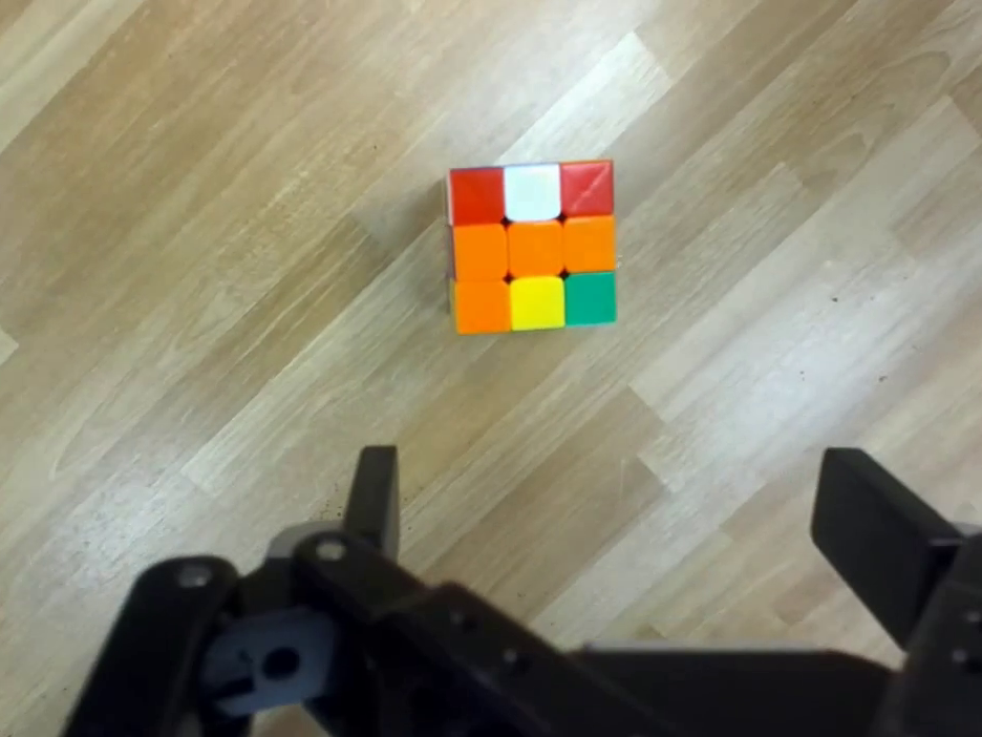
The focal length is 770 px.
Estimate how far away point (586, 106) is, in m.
0.31
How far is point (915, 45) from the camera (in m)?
0.32
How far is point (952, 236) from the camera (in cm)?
33.5
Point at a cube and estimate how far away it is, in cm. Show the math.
Location: (530, 211)
Edge pixels: (528, 164), (535, 330)
Size in the image = sqrt((535 - 528)^2 + (330 - 164)^2) = 166 px
Physical size ≈ 5.6 cm
Depth = focal length * physical size / size in the image = 770 * 5.6 / 166 = 26.0 cm
